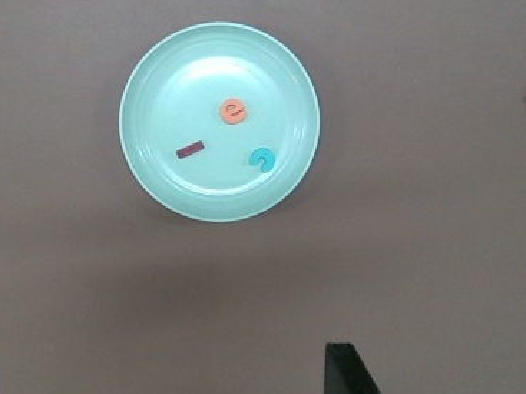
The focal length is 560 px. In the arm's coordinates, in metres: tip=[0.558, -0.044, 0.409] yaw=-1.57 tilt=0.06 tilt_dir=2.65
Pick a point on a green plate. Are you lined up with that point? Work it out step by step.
Green plate: at (181, 82)
Where the gripper would land: (199, 150)
Offset right in the picture ≈ -0.017 m
Offset up in the picture ≈ 0.069 m
Picture right, in the arm's axes = (cos(yaw), sin(yaw)) = (cos(-1.57), sin(-1.57)) = (0.001, -1.000)
Picture up, in the arm's axes = (-sin(yaw), cos(yaw)) = (1.000, 0.001)
Move = offset right * picture right + offset up * picture up = -0.017 * (0.001, -1.000) + 0.069 * (1.000, 0.001) = (0.069, 0.017) m
Target = tip + move = (0.558, -0.044) + (0.069, 0.017) = (0.627, -0.027) m
Length of the move = sqrt(0.069^2 + 0.017^2) = 0.071 m
Lined up (within 0.02 m)? 0.071 >= 0.02, so no
